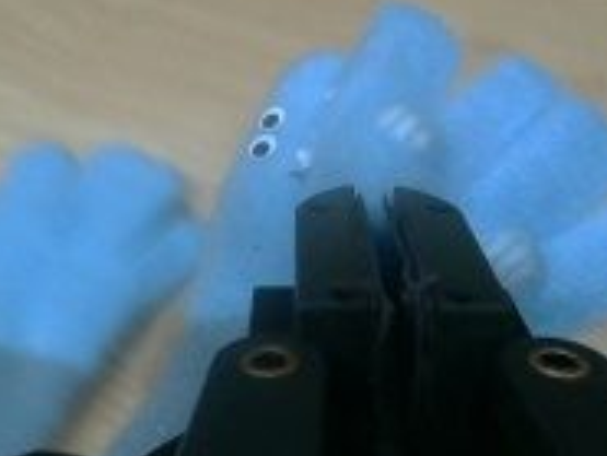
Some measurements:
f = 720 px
Operator: In this image, which is closer: the spot at pixel (523, 41) or the spot at pixel (520, 221)?
Robot: spot at pixel (520, 221)
Operator: For my depth test, please say which of the spot at pixel (592, 37) and the spot at pixel (562, 201) is the farther object.
Robot: spot at pixel (592, 37)
Operator: How far are the spot at pixel (592, 21) and the spot at pixel (533, 365) from each other in centimetres?
Robot: 23.0
